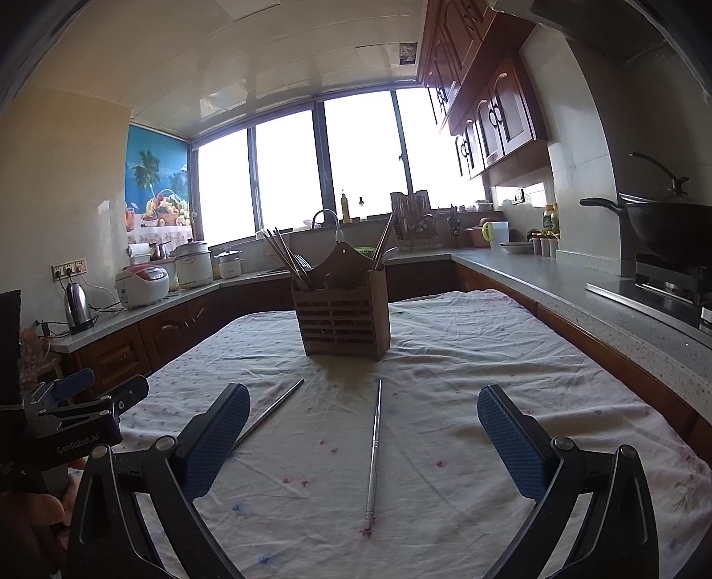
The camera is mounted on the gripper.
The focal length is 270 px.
How far do you reckon the spot at (432, 254) is from the spot at (301, 136) in metres? Number only.
=> 1.49
between the spot at (567, 169) and the spot at (432, 254) which is further from camera
=> spot at (432, 254)
What's the distance to the spot at (407, 172) from the camera position in metres? Number only.
=> 1.88
Could you check if the spot at (301, 136) is closer to the camera than 1 m? (yes/no)
=> no
The spot at (546, 419) is it farther from camera than the spot at (556, 211)? (yes/no)
=> no
